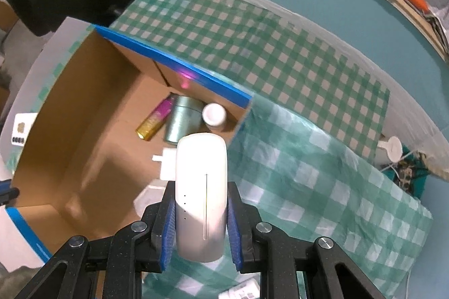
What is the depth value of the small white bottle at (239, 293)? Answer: Somewhere near 0.221 m.
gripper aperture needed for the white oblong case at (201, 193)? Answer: roughly 0.026 m
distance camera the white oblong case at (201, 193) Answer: Depth: 0.098 m.
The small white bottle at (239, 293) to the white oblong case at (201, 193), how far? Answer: Approximately 0.229 m.
